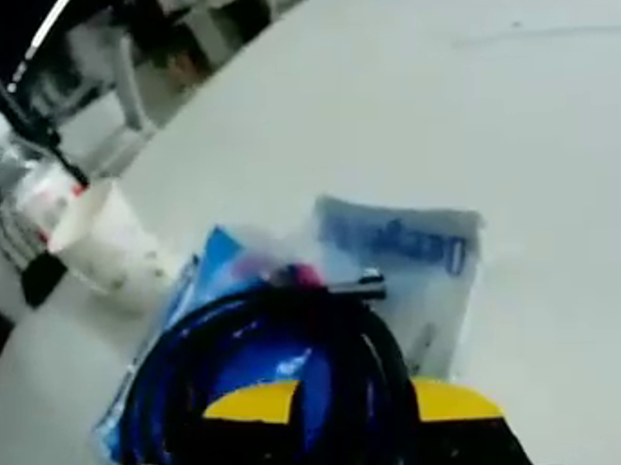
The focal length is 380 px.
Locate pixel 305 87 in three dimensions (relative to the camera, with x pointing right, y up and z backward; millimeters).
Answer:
(-7, 155, -393)

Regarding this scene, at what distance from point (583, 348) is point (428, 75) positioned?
0.840 feet

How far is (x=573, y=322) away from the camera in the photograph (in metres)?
0.120

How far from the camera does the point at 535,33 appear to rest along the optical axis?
264 mm

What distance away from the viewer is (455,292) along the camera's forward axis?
13.7 centimetres

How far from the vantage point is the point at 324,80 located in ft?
1.260

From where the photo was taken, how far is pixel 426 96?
0.893 ft

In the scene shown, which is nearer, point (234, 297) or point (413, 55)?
point (234, 297)

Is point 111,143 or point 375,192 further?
point 111,143

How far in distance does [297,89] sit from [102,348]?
32.1 cm

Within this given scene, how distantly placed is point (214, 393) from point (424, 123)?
212 mm

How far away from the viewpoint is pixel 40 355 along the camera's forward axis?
30.1cm

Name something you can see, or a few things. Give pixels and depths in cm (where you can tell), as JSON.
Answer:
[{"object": "coiled black cable", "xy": [288, 375]}, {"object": "blue-and-white plastic packet", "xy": [402, 254], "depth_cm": 16.1}]

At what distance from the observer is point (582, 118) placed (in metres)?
0.180

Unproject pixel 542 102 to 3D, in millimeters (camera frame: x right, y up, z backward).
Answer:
(150, 84, -207)

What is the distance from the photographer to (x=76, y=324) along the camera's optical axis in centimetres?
29.9

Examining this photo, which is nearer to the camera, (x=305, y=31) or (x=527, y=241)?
(x=527, y=241)

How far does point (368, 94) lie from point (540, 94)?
14.9 cm
